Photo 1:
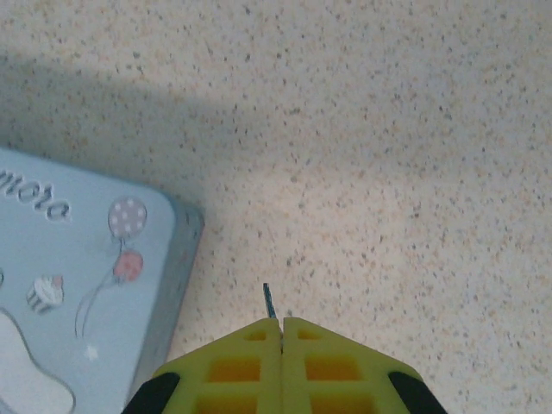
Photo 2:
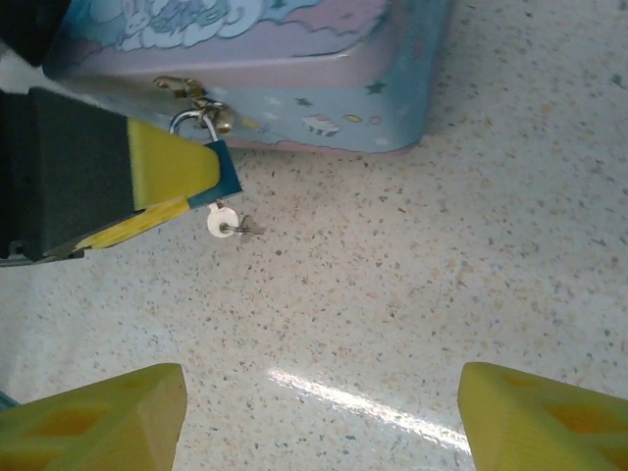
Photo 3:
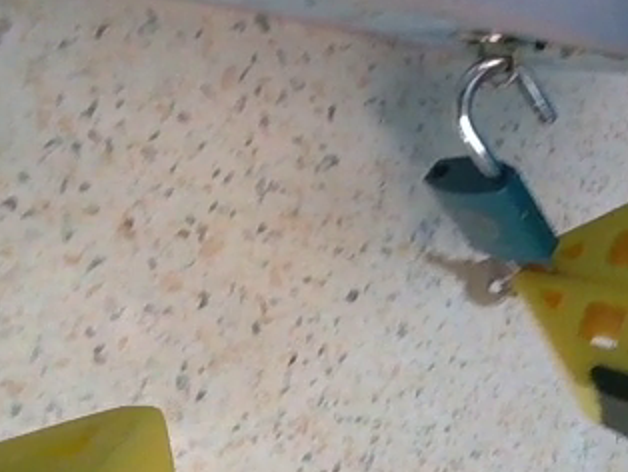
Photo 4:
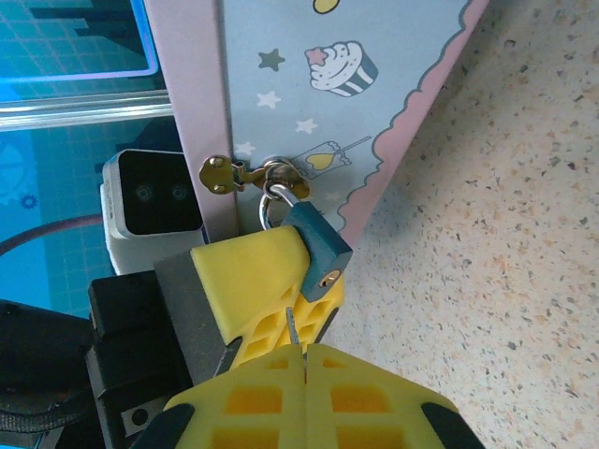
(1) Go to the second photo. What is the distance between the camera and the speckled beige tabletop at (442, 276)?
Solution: 18.9 cm.
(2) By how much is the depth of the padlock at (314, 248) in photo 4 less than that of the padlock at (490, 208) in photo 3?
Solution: 5.5 cm.
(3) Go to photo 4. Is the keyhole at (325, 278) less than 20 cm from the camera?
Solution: Yes.
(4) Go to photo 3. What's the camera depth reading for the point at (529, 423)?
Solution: 27.7 cm.
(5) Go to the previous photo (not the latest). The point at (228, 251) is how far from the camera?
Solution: 17.4 cm.
